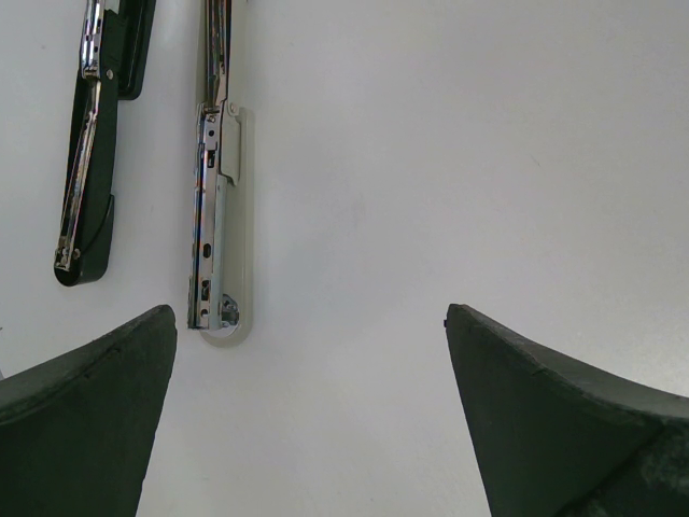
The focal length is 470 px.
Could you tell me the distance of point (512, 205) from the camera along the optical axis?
0.852 ft

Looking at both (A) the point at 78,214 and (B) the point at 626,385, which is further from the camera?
(A) the point at 78,214

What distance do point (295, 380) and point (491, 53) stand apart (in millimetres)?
222

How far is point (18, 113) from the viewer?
1.144ft

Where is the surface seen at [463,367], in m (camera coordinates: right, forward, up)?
(0.034, 0.136, -0.032)

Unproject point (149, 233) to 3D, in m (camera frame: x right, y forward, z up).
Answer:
(-0.136, 0.315, 0.018)

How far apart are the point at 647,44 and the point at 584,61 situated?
30 millimetres

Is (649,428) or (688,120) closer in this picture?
(649,428)

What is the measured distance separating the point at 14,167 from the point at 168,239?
0.509 feet

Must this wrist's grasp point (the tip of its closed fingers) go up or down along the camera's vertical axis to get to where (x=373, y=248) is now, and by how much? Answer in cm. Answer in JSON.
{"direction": "up", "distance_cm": 2.5}

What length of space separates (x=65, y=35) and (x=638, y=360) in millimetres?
436

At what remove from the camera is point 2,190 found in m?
0.350

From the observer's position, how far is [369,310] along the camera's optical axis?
276 mm

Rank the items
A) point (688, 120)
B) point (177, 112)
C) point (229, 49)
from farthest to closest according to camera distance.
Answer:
point (177, 112), point (229, 49), point (688, 120)

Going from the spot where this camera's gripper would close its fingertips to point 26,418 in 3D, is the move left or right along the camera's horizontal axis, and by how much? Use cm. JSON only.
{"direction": "left", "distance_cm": 3.8}

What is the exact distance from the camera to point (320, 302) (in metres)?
0.284

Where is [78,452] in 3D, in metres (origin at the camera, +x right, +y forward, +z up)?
(-0.050, 0.084, -0.037)

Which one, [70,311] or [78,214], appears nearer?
[78,214]

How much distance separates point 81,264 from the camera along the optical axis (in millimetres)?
300

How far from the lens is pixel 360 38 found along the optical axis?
0.933ft

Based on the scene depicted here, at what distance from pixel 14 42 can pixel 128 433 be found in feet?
1.272

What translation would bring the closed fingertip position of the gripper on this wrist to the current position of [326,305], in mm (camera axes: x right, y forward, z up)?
(0, 134, -10)

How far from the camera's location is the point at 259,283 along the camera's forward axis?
0.294 meters

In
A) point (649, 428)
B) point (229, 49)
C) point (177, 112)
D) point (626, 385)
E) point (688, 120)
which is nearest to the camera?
point (649, 428)

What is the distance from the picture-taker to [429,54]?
27.4 centimetres

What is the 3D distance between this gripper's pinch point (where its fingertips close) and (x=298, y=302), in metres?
0.140

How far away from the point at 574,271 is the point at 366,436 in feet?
0.485
